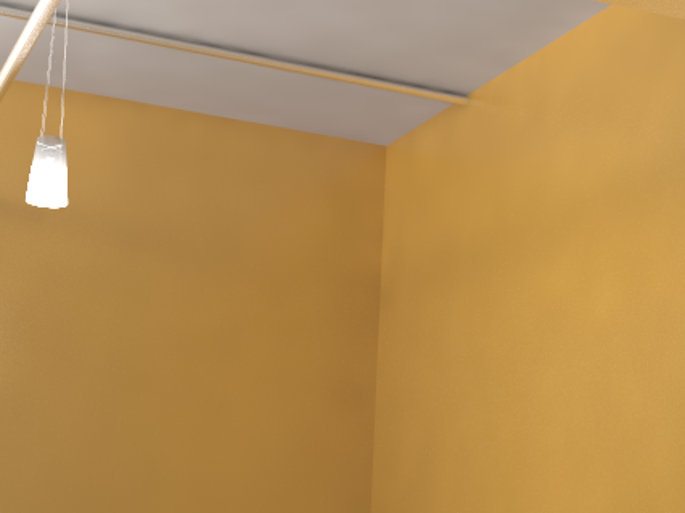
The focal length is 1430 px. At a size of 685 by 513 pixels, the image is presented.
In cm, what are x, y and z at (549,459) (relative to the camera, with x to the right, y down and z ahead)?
(100, 98, 680)

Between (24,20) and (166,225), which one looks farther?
(166,225)

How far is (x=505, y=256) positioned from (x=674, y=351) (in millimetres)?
1646

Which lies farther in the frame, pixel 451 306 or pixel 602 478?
pixel 451 306

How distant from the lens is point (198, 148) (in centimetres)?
865

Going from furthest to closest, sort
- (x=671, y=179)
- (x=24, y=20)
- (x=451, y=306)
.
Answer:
(x=451, y=306) → (x=24, y=20) → (x=671, y=179)

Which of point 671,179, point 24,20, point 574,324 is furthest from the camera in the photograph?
point 24,20

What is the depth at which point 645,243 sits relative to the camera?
6308 mm

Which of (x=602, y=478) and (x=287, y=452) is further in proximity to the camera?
(x=287, y=452)

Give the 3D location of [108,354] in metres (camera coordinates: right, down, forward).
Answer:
(-1.34, 0.57, 8.19)

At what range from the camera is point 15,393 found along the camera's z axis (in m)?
7.94

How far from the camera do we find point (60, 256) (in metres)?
8.20

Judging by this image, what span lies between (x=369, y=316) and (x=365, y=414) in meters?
0.62

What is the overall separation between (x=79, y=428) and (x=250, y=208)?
171 cm

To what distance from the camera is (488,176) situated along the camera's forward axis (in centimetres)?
780

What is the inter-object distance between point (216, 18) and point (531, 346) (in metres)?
2.27

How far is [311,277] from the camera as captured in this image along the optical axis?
346 inches

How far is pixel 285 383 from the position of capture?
8.58m

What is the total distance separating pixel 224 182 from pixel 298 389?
4.36 ft

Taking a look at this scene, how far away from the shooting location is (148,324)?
27.3 feet

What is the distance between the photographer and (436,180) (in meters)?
8.40

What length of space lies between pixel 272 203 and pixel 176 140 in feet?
2.27

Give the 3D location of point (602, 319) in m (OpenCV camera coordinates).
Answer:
(1.19, 0.29, 6.55)
